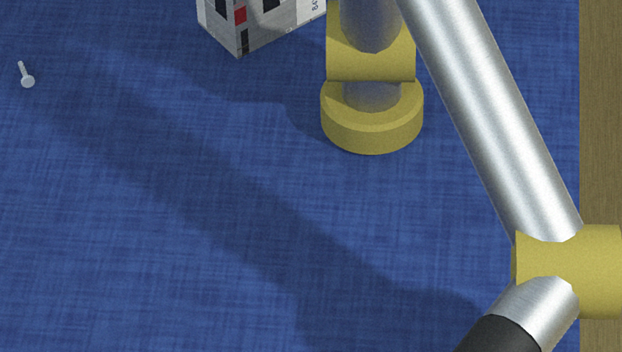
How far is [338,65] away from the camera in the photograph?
1.46 meters

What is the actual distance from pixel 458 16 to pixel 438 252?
0.863 feet

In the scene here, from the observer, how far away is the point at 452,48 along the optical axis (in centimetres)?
124.2

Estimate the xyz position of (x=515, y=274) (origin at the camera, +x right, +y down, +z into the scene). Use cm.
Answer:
(14.1, 6.8, 124.2)

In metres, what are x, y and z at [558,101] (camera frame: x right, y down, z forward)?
(0.214, -0.064, 1.559)

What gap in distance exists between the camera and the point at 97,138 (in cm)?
154.3

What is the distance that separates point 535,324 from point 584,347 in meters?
1.04

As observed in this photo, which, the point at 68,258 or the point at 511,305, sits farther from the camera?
the point at 68,258

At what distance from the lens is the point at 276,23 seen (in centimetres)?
161.1

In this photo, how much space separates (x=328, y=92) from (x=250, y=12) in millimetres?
114

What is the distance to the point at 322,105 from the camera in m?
1.52

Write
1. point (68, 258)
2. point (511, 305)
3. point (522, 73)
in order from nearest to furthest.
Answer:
1. point (511, 305)
2. point (68, 258)
3. point (522, 73)

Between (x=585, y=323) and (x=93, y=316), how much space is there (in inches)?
38.92

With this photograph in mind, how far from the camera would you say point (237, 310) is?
1.41 meters

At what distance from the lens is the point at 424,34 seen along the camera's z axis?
1250mm

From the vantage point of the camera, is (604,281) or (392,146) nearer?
(604,281)

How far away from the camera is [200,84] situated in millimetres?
1586

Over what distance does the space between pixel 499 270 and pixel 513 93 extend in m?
0.22

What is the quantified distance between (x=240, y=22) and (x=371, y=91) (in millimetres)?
160

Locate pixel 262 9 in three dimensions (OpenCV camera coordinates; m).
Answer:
(-0.043, -0.147, 1.588)

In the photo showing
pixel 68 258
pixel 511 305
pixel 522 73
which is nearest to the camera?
pixel 511 305

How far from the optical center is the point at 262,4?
62.41 inches

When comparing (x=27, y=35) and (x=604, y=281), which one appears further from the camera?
(x=27, y=35)
